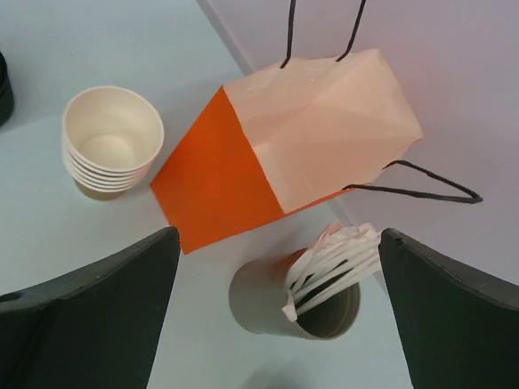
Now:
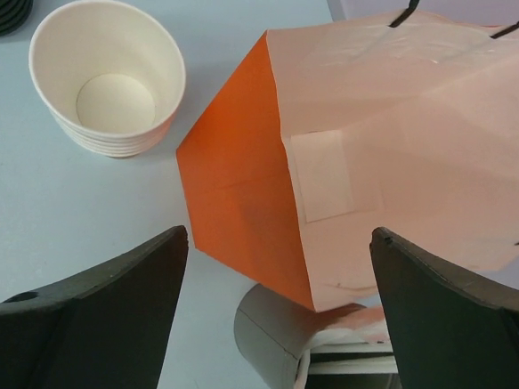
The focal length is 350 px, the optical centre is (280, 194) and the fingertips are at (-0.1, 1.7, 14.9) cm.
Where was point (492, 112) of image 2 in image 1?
[356, 102]
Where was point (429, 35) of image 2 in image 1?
[303, 67]
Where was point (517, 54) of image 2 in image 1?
[356, 66]
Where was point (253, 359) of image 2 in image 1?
[253, 321]
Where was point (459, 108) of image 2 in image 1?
[337, 105]
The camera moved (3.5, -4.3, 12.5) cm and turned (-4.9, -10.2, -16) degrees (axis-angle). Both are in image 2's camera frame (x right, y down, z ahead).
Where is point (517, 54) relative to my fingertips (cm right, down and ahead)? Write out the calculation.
Same point in image 1: (356, 66)
Lens distortion: small
Corrected for the turn = (356, 66) rotated by (4.9, 10.2, 16) degrees = (469, 59)
Parallax in x = 469 - 517 = -48 px
Pixels from centre = 469 - 280 = 189 px
Depth = (focal length × move right - pixels from centre × move ahead) / parallax = (350 × 3.5 - 189 × 12.5) / (-48) = (1225 - 2362.5) / (-48) = -1137.5 / (-48) = 23.7 cm
Right of the camera ≈ 16.3 cm
Down from the camera ≈ -9.7 cm
Offset = (right, down, depth) - fingertips = (16.3, -9.7, 23.7) - (-0.1, 1.7, 14.9) = (16.4, -11.4, 8.8) cm
Between the fingers? no
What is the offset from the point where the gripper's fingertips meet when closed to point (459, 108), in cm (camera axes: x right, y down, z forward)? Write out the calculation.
Same point in image 1: (337, 105)
Lens distortion: small
Corrected for the turn = (337, 105) rotated by (4.9, 10.2, 16) degrees = (434, 97)
Parallax in x = 434 - 459 = -25 px
Pixels from centre = 434 - 280 = 154 px
Depth = (focal length × move right - pixels from centre × move ahead) / parallax = (350 × 3.5 - 154 × 12.5) / (-25) = (1225 - 1925) / (-25) = -700 / (-25) = 28.0 cm
Right of the camera ≈ 14.5 cm
Down from the camera ≈ -7.0 cm
Offset = (right, down, depth) - fingertips = (14.5, -7.0, 28.0) - (-0.1, 1.7, 14.9) = (14.6, -8.7, 13.1) cm
Between the fingers? no
